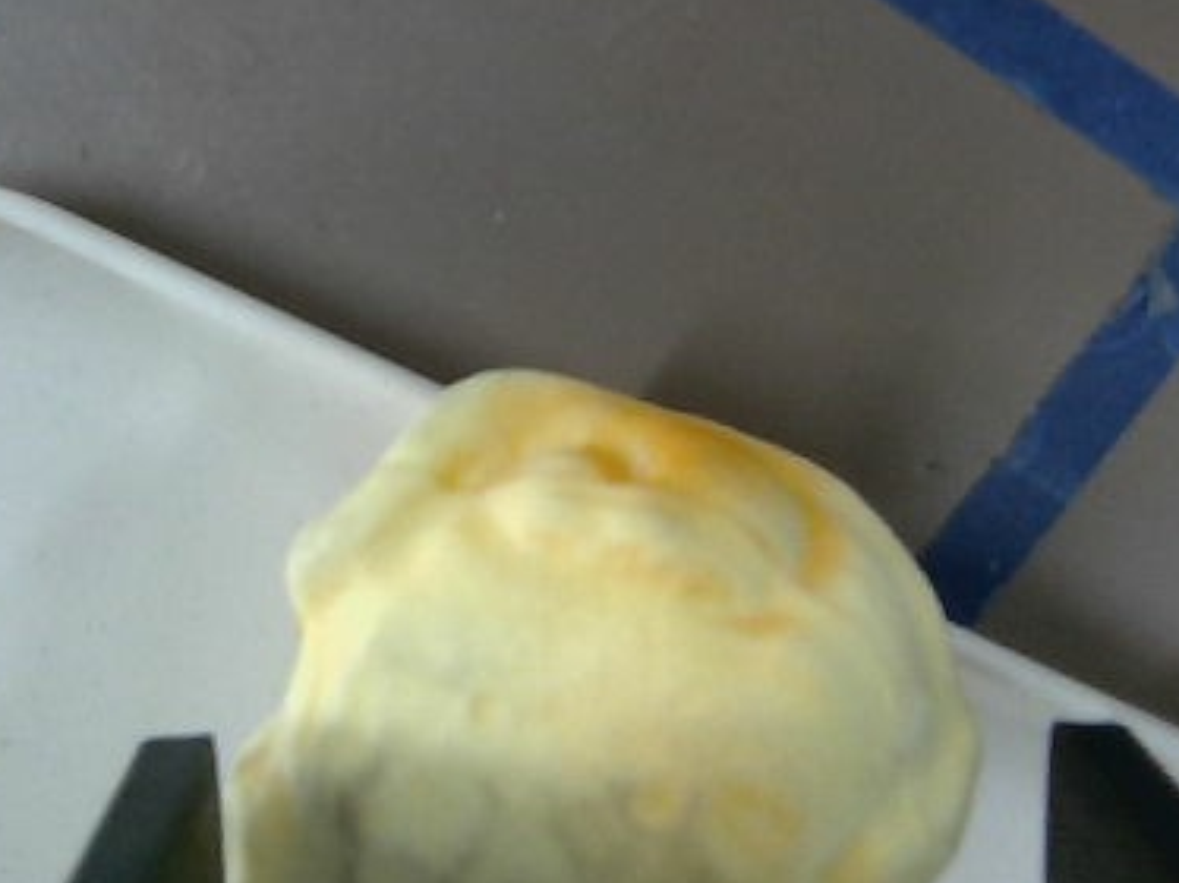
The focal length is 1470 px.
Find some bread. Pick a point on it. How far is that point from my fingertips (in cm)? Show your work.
Where the fingertips would meet: at (624, 770), depth ≈ 16.0 cm
Bread: at (619, 733), depth ≈ 12.5 cm
Ahead = object depth - fingertip depth = 12.5 - 16.0 = -3.5 cm
Right of the fingertips ≈ -0.3 cm
Down from the fingertips ≈ -1.6 cm
Straight-line distance = sqrt(ahead^2 + right^2 + down^2) = sqrt((-3.5)^2 + (-0.3)^2 + (-1.6)^2) = 3.9 cm
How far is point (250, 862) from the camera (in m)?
0.134
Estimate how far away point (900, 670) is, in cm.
12.9
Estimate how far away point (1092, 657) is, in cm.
17.1
